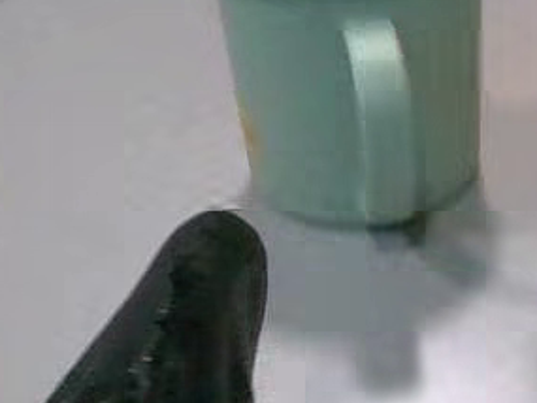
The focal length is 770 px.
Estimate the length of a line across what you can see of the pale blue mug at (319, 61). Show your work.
Physical size: about 7.1 cm
Edges: (232, 61), (477, 61)
Size in the image = 477 - 232 = 245 px
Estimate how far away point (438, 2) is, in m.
0.201
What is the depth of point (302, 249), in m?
0.216
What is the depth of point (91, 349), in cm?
6.8
